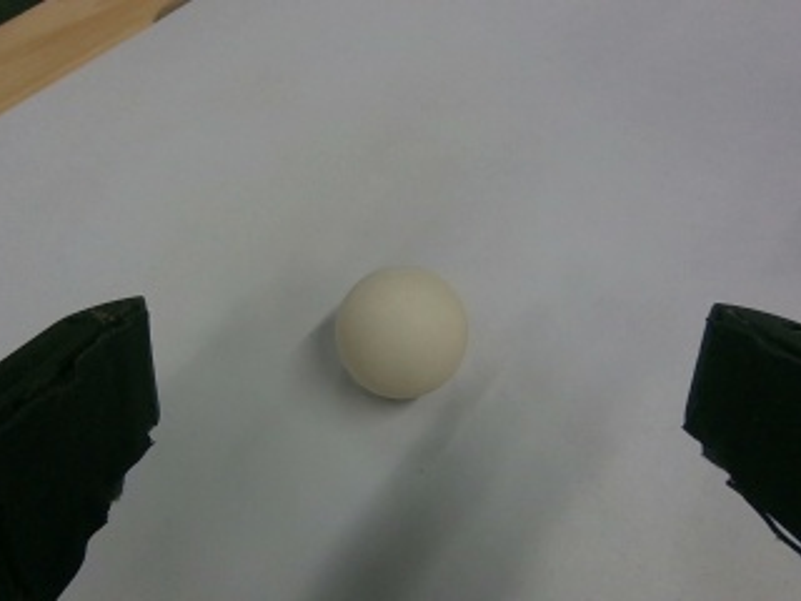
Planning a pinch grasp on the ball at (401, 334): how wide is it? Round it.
4 cm
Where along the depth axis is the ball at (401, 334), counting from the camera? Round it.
15 cm
